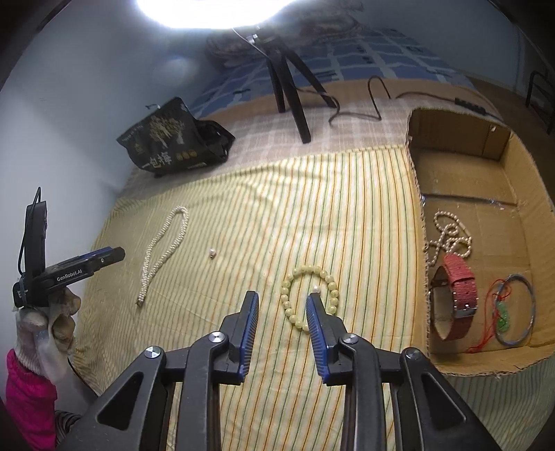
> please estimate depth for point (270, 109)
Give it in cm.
38.8
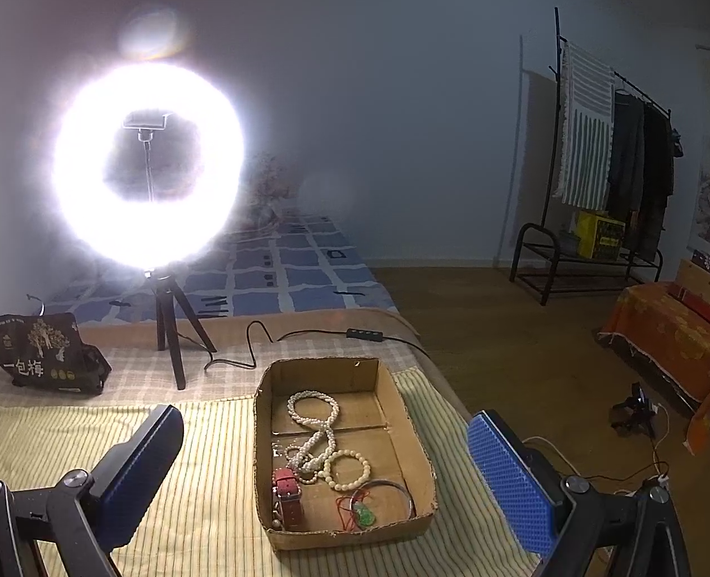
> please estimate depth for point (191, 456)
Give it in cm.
36.1
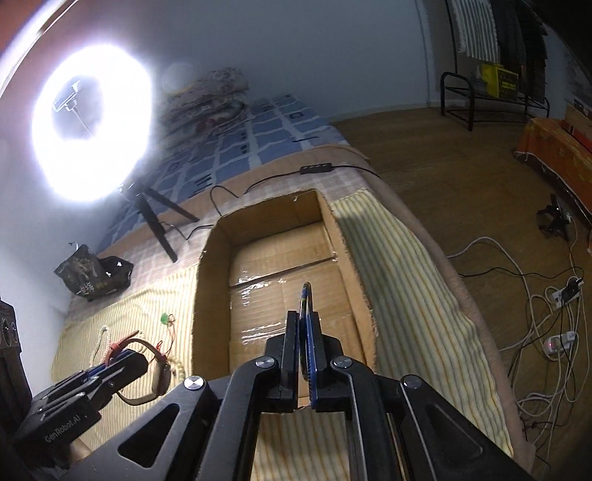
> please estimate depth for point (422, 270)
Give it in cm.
25.1
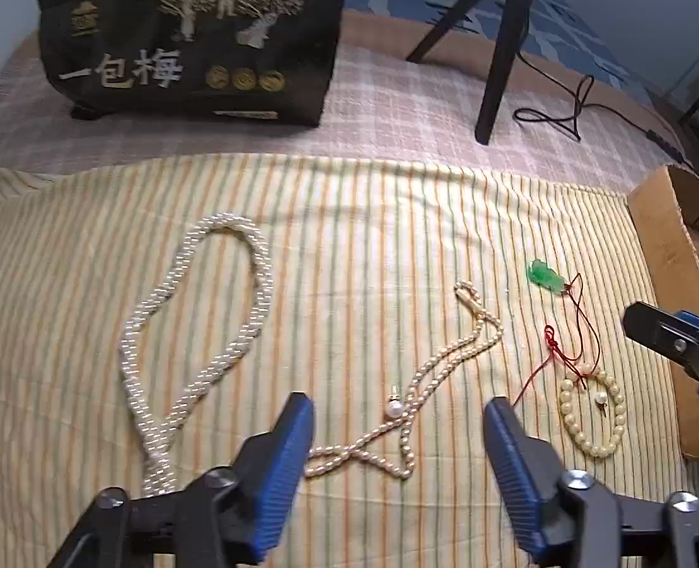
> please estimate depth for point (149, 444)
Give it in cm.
15.5
